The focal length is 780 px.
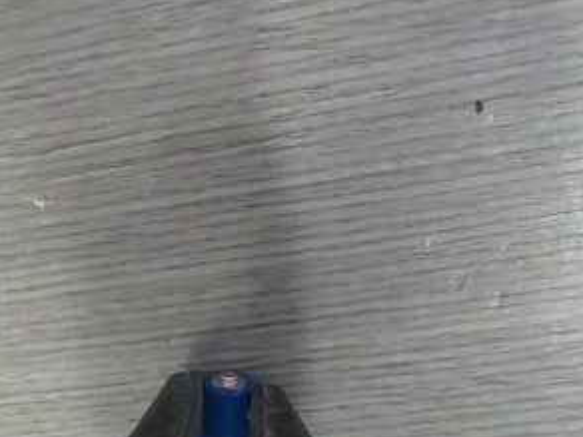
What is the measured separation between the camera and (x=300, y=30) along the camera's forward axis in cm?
13.1

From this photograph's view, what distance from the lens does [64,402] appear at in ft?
0.488

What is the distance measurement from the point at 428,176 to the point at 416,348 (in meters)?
0.032

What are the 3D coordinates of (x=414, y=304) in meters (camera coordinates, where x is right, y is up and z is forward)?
(0.022, -0.016, 0.141)

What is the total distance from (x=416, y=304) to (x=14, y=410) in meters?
0.081

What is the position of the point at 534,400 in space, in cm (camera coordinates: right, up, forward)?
(4.5, -3.4, 14.5)

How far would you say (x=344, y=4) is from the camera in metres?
0.130

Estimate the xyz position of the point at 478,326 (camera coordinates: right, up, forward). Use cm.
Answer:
(3.3, -2.0, 14.2)

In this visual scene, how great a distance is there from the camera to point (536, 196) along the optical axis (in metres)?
0.136

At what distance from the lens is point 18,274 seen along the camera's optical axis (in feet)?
0.469

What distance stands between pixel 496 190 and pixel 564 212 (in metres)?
0.012

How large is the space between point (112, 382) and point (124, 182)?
0.039 meters

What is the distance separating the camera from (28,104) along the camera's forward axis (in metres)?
0.136

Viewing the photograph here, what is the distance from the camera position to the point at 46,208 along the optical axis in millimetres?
140

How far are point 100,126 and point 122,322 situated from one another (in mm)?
36

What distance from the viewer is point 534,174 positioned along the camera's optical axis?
135 mm

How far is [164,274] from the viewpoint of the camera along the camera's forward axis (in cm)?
14.2
